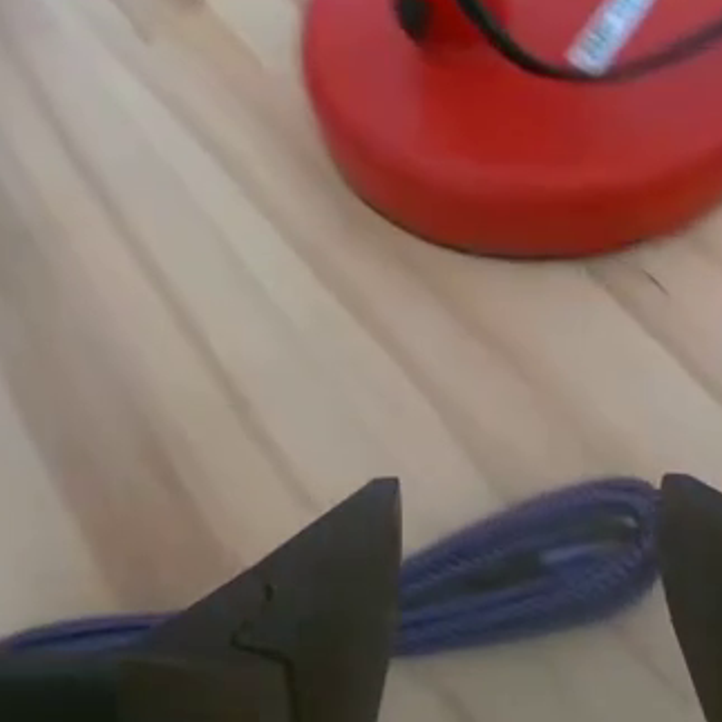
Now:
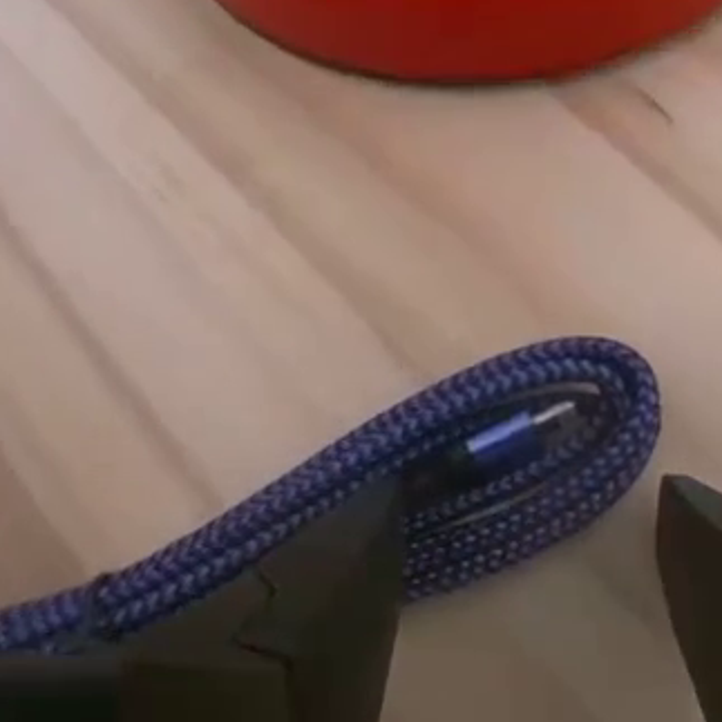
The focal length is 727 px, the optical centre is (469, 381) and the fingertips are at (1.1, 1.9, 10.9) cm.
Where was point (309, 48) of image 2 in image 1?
[411, 226]
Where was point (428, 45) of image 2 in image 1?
[497, 236]
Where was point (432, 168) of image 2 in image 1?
[497, 319]
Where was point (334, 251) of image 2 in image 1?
[428, 375]
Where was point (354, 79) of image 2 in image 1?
[442, 249]
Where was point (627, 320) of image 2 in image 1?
[637, 442]
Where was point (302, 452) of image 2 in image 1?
[418, 540]
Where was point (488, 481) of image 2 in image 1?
[549, 574]
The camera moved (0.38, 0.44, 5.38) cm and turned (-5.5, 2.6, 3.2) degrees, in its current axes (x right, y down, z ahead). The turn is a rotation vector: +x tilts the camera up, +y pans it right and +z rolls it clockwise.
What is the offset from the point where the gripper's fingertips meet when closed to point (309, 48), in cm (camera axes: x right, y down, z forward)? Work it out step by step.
Match in image 1: (411, 226)
Lens distortion: small
With the camera's turn undone = (411, 226) rotated by (5.5, -2.6, -3.2) degrees = (365, 155)
Disparity in y = 155 - 48 = 107 px
Pixels from centre = 155 - 381 = -226 px
Depth = (focal length * move down - pixels from centre * move ahead) / disparity = (727 * 0.44 - (-226) * 5.38) / 107 = (319.88 - (-1215.88)) / 107 = 1535.76 / 107 = 14.4 cm
Right of the camera = (x - centre x) * depth / focal length = (309 - 469) * 14.4 / 727 = -3.2 cm
Down from the camera = (y - centre y) * depth / focal length = (48 - 381) * 14.4 / 727 = -6.6 cm
Offset = (right, down, depth) - fingertips = (-3.2, -6.6, 14.4) - (1.1, 1.9, 10.9) = (-4.3, -8.5, 3.5) cm
Would the fingertips close on that exact spot? no
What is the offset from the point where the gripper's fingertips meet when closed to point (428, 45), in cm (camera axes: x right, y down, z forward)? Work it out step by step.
Match in image 1: (497, 236)
Lens distortion: small
With the camera's turn undone = (497, 236) rotated by (5.5, -2.6, -3.2) degrees = (454, 161)
Disparity in y = 161 - 45 = 116 px
Pixels from centre = 161 - 381 = -220 px
Depth = (focal length * move down - pixels from centre * move ahead) / disparity = (727 * 0.44 - (-220) * 5.38) / 116 = (319.88 - (-1183.6)) / 116 = 1503.48 / 116 = 13.0 cm
Right of the camera = (x - centre x) * depth / focal length = (428 - 469) * 13.0 / 727 = -0.7 cm
Down from the camera = (y - centre y) * depth / focal length = (45 - 381) * 13.0 / 727 = -6.0 cm
Offset = (right, down, depth) - fingertips = (-0.7, -6.0, 13.0) - (1.1, 1.9, 10.9) = (-1.8, -7.9, 2.1) cm
Would the fingertips close on that exact spot? no
